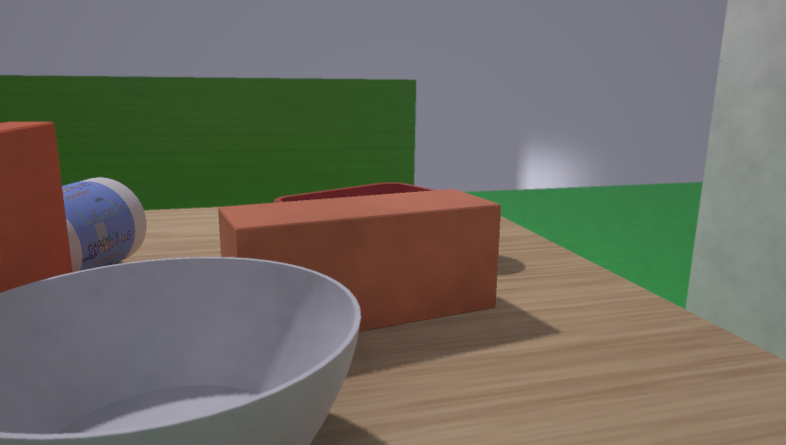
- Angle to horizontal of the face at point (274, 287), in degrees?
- about 74 deg
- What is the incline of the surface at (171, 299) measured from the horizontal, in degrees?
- about 69 deg
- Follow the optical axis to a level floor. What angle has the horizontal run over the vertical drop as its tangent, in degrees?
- about 76 deg
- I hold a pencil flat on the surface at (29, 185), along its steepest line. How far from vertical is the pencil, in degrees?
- about 0 deg
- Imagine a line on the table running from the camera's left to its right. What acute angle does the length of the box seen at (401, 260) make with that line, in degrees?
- about 25 deg
